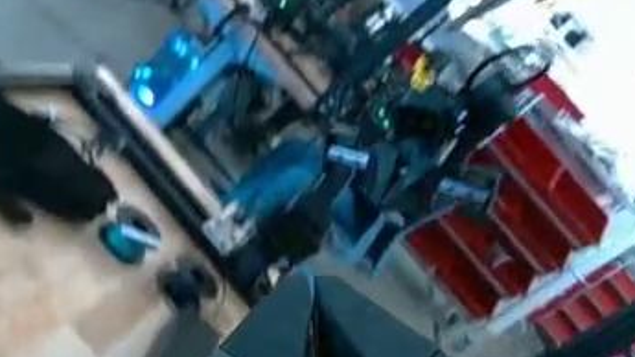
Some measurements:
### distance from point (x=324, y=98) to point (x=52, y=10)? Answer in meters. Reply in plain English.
Close to 1.70 meters.

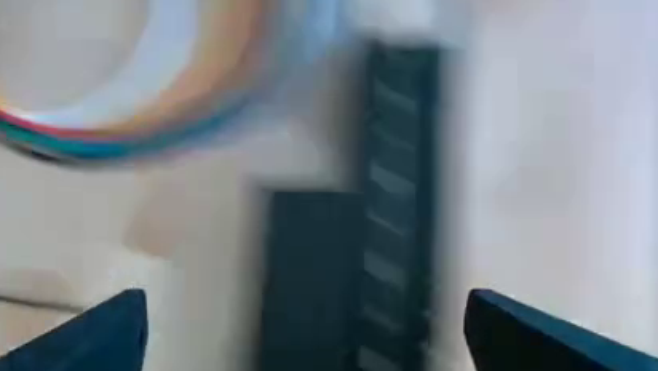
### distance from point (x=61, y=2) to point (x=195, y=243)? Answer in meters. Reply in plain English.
Close to 0.21 meters.

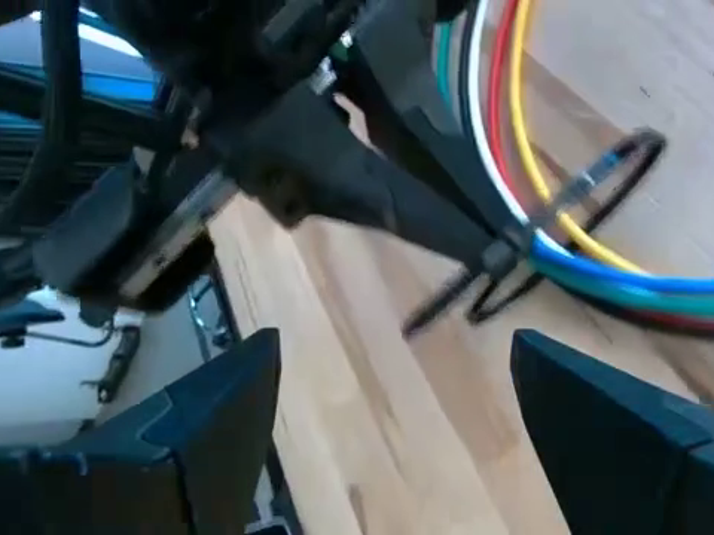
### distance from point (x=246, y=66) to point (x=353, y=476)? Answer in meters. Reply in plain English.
Close to 0.22 meters.

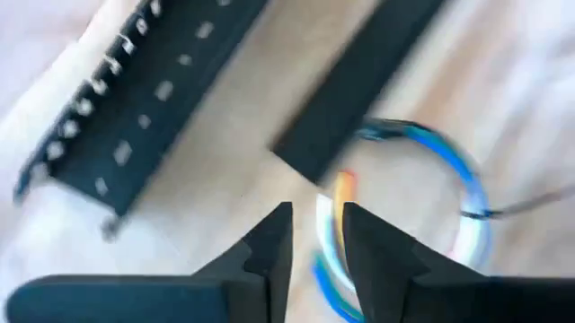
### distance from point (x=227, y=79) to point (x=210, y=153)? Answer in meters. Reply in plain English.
Close to 0.06 meters.

